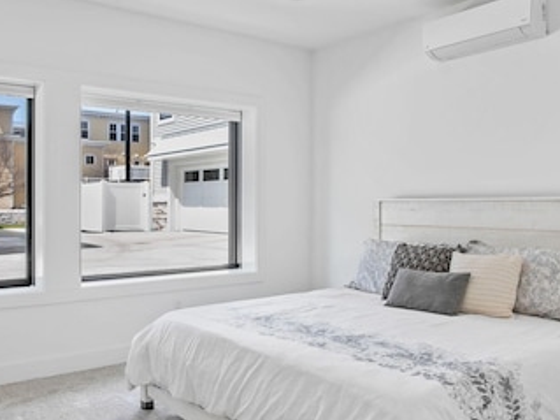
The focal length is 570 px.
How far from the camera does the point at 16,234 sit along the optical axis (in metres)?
3.82

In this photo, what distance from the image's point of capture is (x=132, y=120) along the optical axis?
437 cm

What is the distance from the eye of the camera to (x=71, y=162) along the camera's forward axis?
12.4 feet

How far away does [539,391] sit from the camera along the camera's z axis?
225 centimetres

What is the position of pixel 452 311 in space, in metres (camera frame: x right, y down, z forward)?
(0.91, 0.54, 3.10)

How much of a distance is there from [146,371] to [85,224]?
1.49m

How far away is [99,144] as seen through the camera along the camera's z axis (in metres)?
4.17

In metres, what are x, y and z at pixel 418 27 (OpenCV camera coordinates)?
(1.01, -1.33, 4.23)

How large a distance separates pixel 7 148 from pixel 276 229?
7.23 ft

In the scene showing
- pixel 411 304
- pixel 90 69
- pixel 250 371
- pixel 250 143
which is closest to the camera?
pixel 250 371

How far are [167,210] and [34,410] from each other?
2.12m

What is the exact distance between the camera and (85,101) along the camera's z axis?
3.99 m

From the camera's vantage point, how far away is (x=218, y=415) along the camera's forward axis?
2531 millimetres

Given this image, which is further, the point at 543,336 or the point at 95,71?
the point at 95,71

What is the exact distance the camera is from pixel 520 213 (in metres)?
3.55

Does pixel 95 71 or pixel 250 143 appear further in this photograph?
pixel 250 143

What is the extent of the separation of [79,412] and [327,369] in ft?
5.41

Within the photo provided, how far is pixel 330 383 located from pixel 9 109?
2.92 meters

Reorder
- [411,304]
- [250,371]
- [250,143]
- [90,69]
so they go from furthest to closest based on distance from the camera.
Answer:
[250,143], [90,69], [411,304], [250,371]

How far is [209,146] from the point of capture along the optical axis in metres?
4.93

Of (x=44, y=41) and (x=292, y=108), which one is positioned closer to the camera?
(x=44, y=41)

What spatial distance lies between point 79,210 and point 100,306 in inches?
27.2

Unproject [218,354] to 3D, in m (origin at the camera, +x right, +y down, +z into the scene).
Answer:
(-0.28, 0.65, 2.57)
